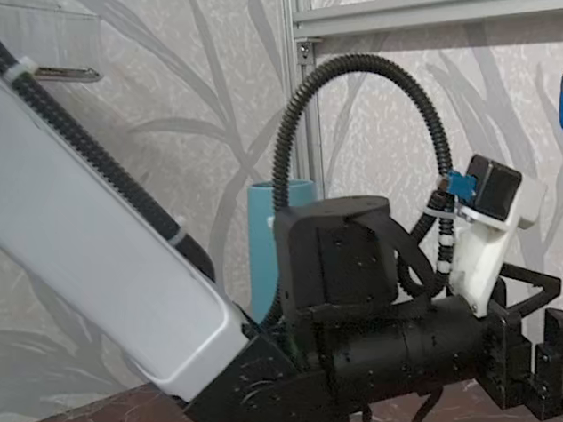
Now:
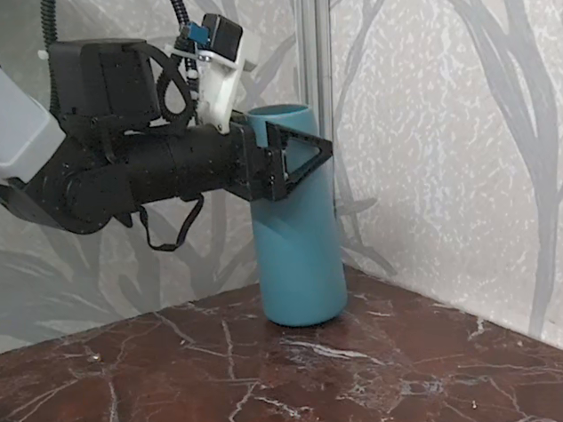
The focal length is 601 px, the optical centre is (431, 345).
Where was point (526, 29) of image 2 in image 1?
[503, 94]
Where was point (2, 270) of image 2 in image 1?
[7, 349]
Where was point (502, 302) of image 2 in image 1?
hidden
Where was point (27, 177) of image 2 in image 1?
moved
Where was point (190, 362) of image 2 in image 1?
out of view
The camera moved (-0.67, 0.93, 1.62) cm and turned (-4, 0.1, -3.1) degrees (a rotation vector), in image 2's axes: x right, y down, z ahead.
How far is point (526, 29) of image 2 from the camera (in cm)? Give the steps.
In image 1: (503, 94)
Lens distortion: small, but non-square pixels can throw off triangulation
Estimated depth ≈ 64.4 cm
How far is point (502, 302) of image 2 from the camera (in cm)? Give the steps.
In image 1: hidden, so can't triangulate
Estimated depth ≈ 76.2 cm
